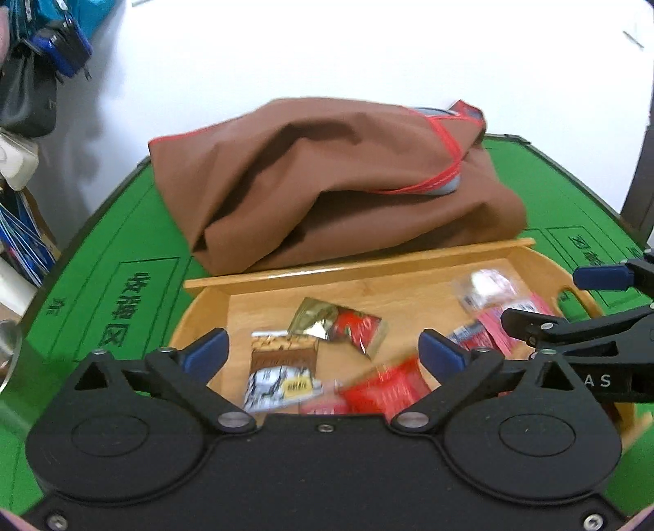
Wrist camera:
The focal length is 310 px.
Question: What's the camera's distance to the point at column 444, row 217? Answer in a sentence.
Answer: Looking through the camera, the point at column 444, row 217 is about 25.8 cm away.

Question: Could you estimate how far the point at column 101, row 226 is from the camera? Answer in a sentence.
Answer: The depth of the point at column 101, row 226 is 42.0 cm.

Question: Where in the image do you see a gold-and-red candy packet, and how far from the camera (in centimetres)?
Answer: column 339, row 325, 23.1 cm

